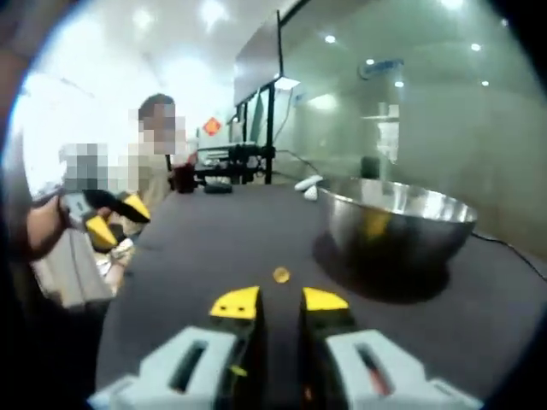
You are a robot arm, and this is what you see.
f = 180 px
By what amount is point [187, 230] deeper than point [134, 214], in centimeters? roughly 9.9 cm
Guess how far the steel bowl at pixel [394, 226] is from the lens. Measure in centimeters. roughly 10.8 cm
Between point [375, 237] and the small candy at pixel [281, 275], which is at greater depth? the small candy at pixel [281, 275]
